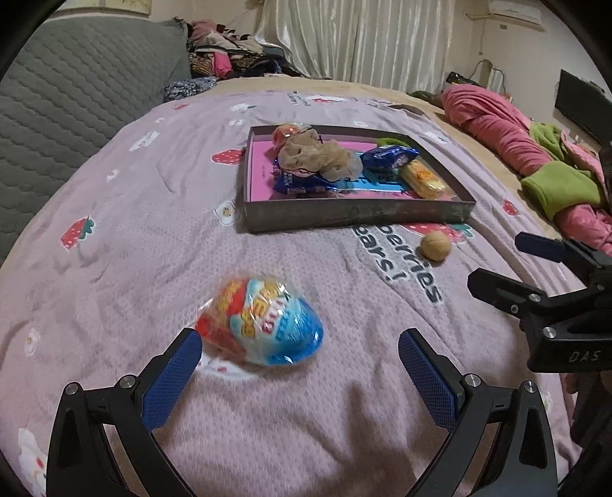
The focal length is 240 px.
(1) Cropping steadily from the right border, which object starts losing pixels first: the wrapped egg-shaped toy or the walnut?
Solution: the walnut
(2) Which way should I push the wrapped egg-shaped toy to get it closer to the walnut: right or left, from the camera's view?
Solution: right
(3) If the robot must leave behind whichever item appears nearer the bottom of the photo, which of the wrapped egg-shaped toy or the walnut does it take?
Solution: the walnut
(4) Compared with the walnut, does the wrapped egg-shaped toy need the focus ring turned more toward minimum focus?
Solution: yes
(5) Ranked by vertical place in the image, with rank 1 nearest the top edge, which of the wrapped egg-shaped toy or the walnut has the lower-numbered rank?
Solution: the walnut
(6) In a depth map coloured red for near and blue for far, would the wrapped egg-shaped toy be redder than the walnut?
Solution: yes
